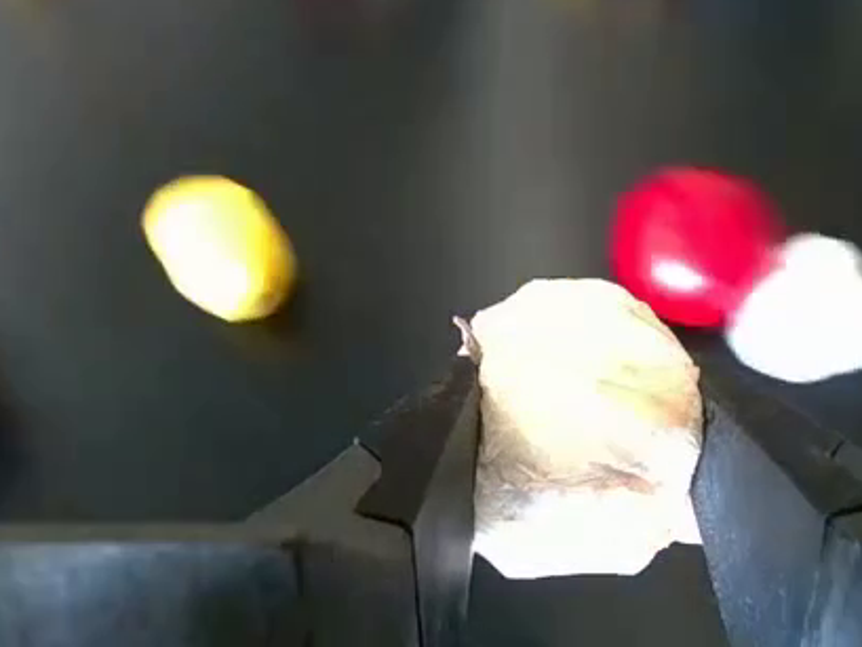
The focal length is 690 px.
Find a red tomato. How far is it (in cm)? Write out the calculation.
Pixel: (696, 234)
Edges: (635, 188), (749, 289)
Size in pixels = √((749 − 635)² + (289 − 188)²) = 152 px
Real size ≈ 6.3 cm
Depth = focal length × real size ÷ size in pixels = 690 × 6.3 ÷ 152 = 28.6 cm
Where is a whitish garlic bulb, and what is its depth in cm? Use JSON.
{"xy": [589, 374], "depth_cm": 9.7}
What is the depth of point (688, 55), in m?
0.373
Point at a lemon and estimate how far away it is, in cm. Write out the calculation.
Pixel: (218, 243)
Edges: (170, 280), (270, 214)
Size in pixels = √((270 − 170)² + (280 − 214)²) = 120 px
Real size ≈ 5.1 cm
Depth = focal length × real size ÷ size in pixels = 690 × 5.1 ÷ 120 = 29.3 cm
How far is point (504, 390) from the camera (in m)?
0.098
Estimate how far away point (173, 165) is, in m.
0.344
